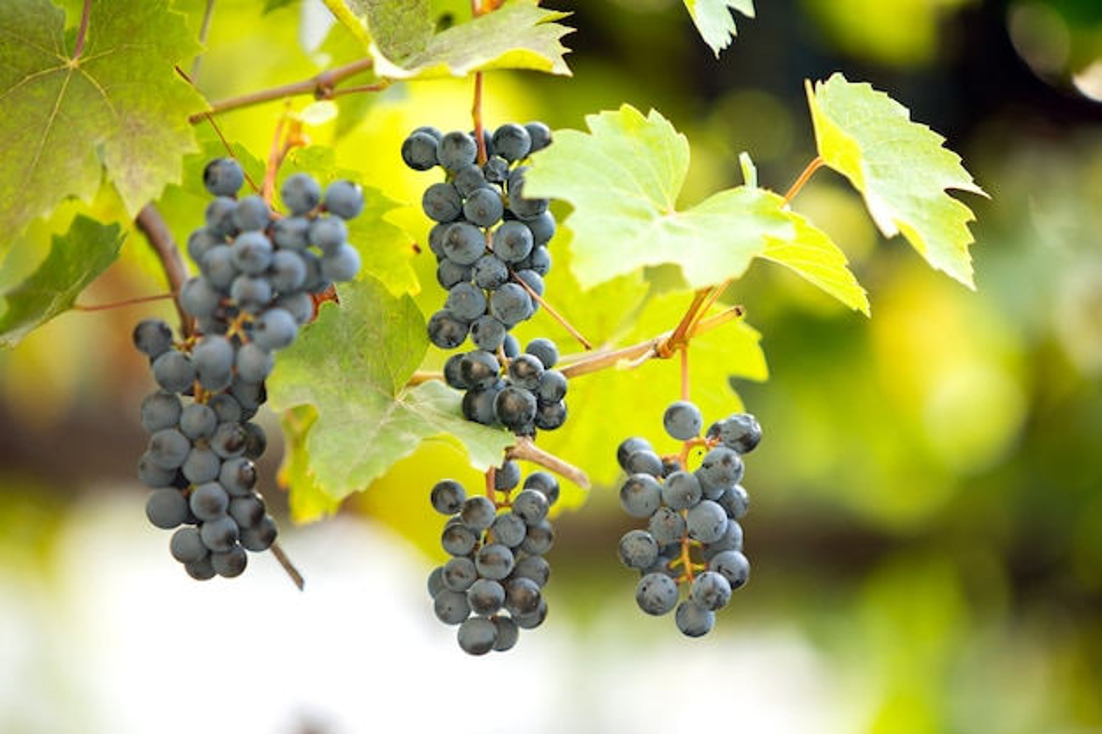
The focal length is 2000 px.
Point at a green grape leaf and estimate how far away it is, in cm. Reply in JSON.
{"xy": [645, 203], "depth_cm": 73.2}
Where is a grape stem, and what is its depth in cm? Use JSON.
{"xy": [296, 88], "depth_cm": 78.9}
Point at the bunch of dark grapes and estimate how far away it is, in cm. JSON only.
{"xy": [233, 359], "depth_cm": 69.3}
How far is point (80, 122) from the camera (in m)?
0.752
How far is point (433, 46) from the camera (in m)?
0.760
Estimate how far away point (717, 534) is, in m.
0.754
